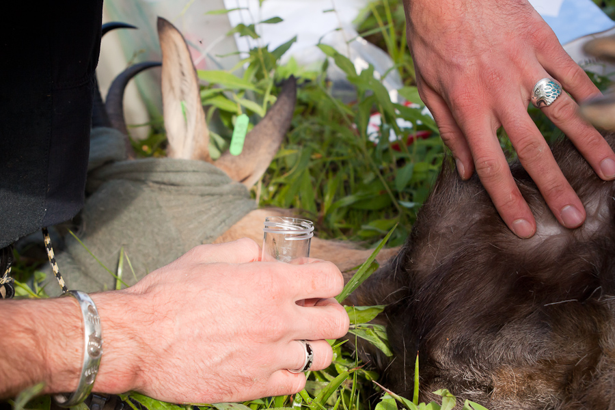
Q1. Am I right that the clear glass jar located at x=286, y=239 is wider than 0.017m?
a: Yes
b: No
A1. a

Q2. How wide is the green ear tag located at x=239, y=134 where the fingers would close on it?
A2. 0.010m.

Q3. Say which is nearer to the lens: the green ear tag located at x=239, y=134 or the broad green leaf located at x=363, y=270.
a: the broad green leaf
b: the green ear tag
A3. a

Q4. Tell me the distance from the camera to the clear glass jar located at x=286, y=239.
a: 0.609m
b: 0.191m
c: 1.085m
d: 0.341m
A4. d

